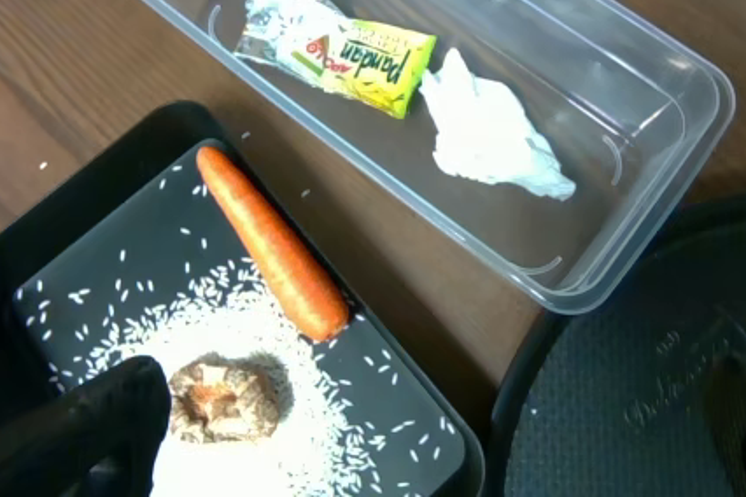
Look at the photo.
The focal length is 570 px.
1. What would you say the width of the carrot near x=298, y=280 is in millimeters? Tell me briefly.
27 mm, roughly.
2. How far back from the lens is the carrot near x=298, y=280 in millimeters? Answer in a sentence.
It's about 311 mm away.
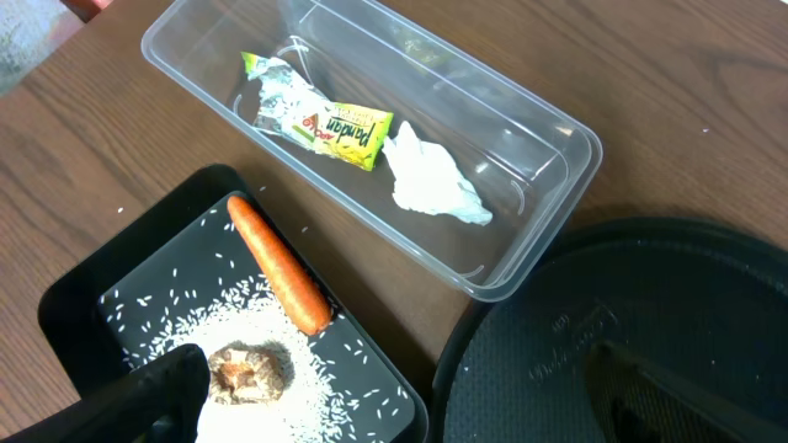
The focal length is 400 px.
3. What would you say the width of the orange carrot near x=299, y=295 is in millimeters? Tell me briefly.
25 mm, roughly.
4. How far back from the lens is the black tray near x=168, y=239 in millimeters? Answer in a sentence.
It's about 345 mm away.
